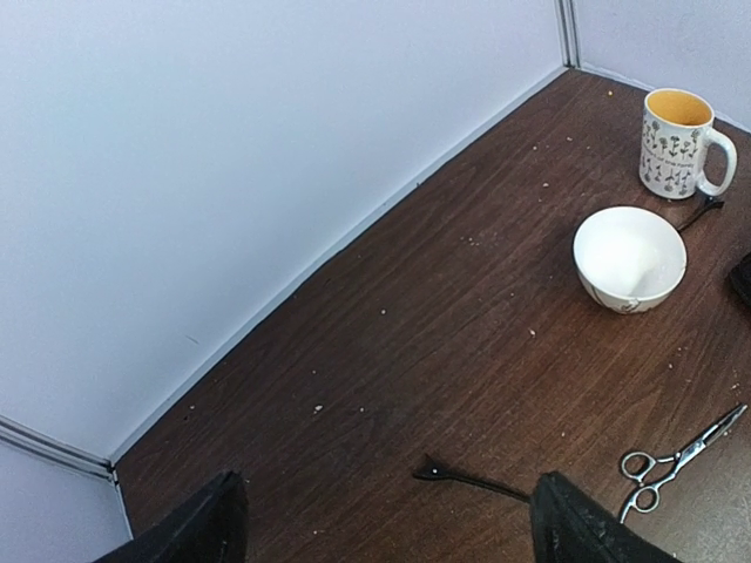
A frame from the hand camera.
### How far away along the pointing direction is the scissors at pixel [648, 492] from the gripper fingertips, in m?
The gripper's remaining advance to be level with the scissors at pixel [648, 492] is 0.109 metres.

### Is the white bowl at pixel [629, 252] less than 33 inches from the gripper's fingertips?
Yes.

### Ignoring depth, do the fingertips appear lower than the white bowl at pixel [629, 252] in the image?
Yes.

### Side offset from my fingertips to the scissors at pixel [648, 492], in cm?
Laterally, the scissors at pixel [648, 492] lies away from the gripper tips by 23.1 centimetres to the right.

